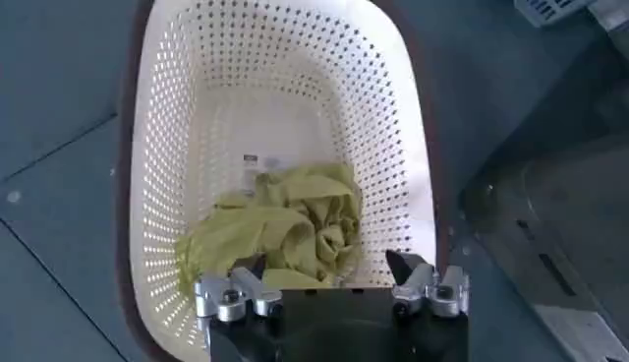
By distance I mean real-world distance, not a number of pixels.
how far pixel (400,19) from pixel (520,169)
12 inches
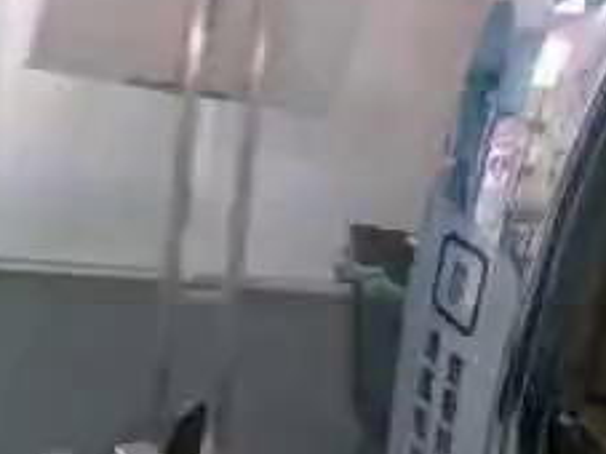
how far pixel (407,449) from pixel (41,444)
57 inches
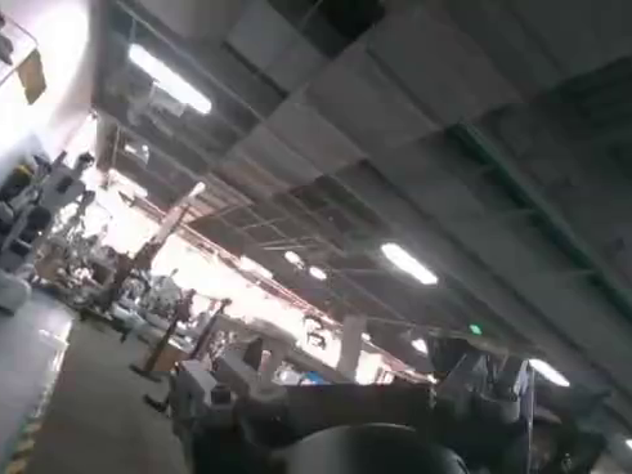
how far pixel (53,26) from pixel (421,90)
147 inches
